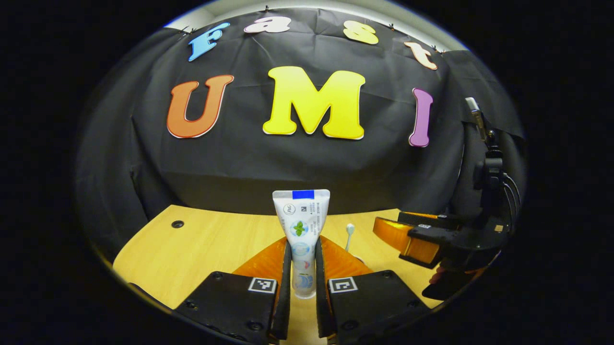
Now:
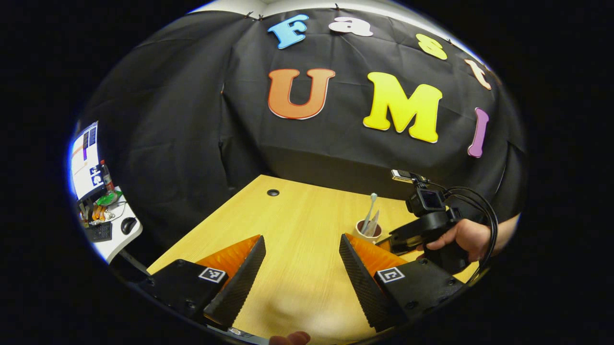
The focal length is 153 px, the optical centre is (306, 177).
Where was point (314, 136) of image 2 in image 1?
[209, 154]
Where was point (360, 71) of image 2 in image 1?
[263, 69]
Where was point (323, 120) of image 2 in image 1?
[218, 134]
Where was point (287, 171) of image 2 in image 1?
[193, 199]
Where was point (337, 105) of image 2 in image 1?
[234, 114]
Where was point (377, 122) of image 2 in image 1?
[280, 126]
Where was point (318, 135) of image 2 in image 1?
[213, 152]
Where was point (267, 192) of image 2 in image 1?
[172, 224]
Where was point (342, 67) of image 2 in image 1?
[243, 70]
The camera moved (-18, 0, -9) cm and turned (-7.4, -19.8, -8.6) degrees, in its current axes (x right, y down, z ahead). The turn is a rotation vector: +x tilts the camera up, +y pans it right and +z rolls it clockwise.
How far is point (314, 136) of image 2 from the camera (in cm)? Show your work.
Same point in image 1: (209, 154)
Lens distortion: too large to triangulate
Depth ≈ 60.9 cm
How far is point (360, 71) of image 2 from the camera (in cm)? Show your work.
Same point in image 1: (263, 69)
Lens distortion: too large to triangulate
Depth ≈ 44.8 cm
